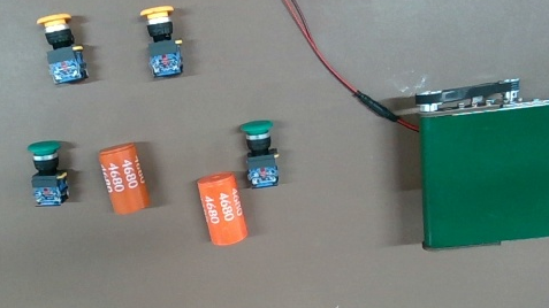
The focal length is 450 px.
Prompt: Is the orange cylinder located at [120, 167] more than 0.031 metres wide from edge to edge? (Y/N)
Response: Y

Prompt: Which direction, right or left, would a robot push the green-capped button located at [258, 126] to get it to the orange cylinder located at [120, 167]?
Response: left

